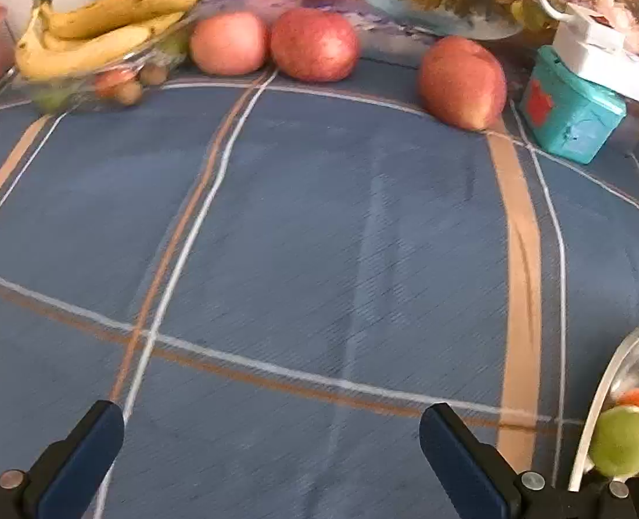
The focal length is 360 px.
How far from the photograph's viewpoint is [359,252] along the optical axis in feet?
0.644

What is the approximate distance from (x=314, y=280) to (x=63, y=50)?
318 mm

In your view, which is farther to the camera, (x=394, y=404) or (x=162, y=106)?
(x=162, y=106)

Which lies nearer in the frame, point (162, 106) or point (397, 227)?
point (397, 227)

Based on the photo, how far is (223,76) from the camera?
0.940 ft

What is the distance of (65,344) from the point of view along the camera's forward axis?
0.524 feet

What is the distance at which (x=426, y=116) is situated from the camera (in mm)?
265

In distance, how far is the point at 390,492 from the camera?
0.137 metres

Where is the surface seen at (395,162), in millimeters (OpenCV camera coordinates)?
(52, -66, 232)

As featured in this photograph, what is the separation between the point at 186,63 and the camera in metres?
0.288

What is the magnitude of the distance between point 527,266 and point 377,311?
104mm

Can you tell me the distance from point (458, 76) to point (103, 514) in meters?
0.350

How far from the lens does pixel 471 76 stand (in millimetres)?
224

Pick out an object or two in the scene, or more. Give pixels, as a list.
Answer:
- bowl [635, 354]

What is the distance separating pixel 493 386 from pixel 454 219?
101 millimetres

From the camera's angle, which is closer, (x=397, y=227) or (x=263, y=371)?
(x=263, y=371)

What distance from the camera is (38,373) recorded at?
0.149 metres

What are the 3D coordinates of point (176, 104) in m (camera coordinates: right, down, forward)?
(-0.115, -0.135, 0.265)
